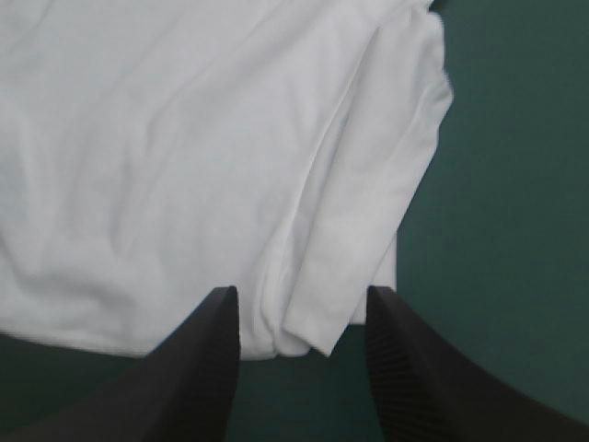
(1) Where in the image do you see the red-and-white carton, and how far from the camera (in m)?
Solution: no red-and-white carton in view
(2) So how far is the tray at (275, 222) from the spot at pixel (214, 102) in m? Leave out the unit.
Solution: no tray in view
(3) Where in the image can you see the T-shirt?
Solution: (184, 138)
